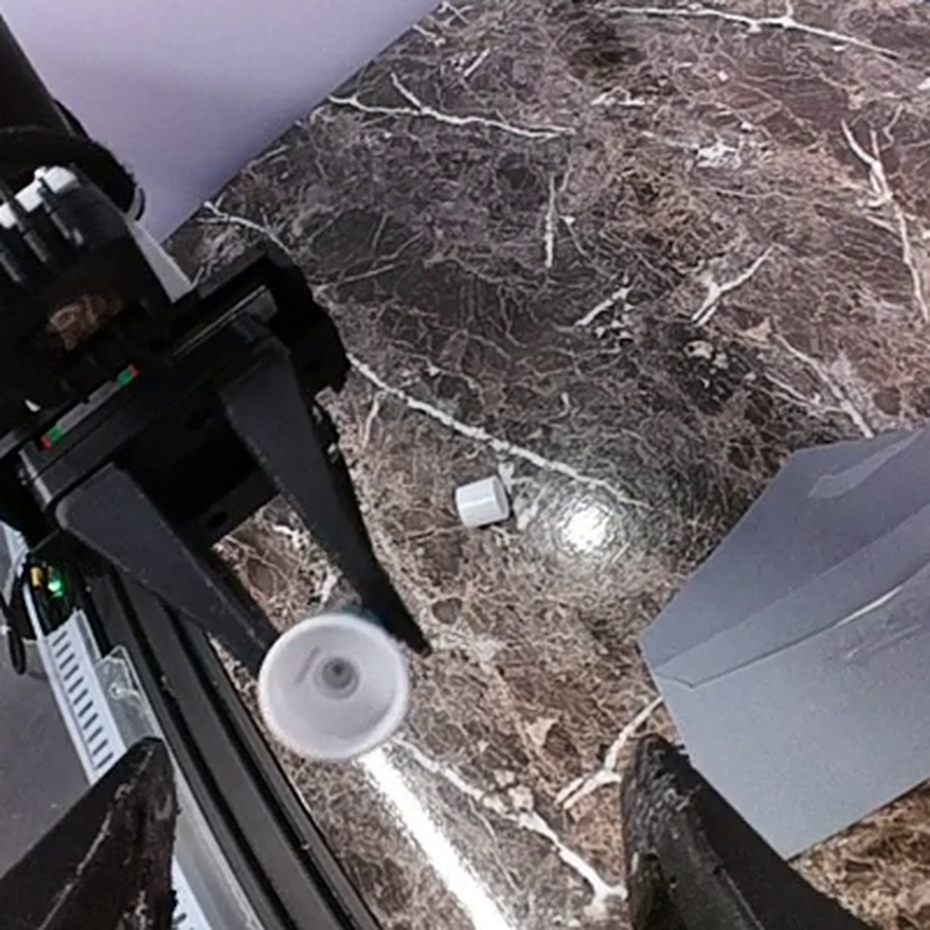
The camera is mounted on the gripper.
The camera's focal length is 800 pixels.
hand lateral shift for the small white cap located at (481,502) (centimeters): right 4
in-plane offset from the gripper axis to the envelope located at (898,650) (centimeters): right 22, down 15
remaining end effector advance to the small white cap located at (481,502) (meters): 0.28
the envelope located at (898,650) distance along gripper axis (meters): 0.15
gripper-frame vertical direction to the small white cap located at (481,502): down
